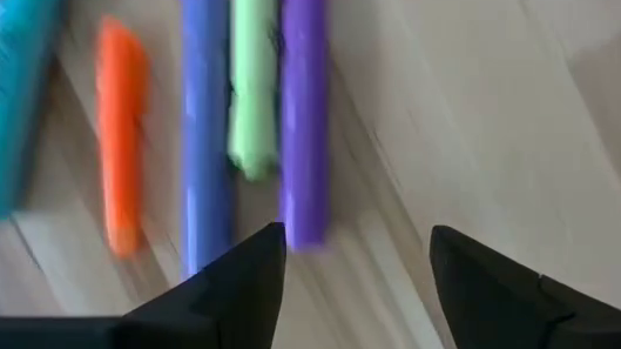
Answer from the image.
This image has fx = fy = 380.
Q1. Tap the pale green marker at (254, 155) on its side farthest from the orange marker at (123, 61). Does it scoot left or right as the camera sees it?
A1. left

Q2. Drawing a vertical line through the purple marker at (303, 11), how many of the orange marker at (123, 61) and the purple marker at (303, 11) lie strictly to its left in the picture: one or none?
A2. one

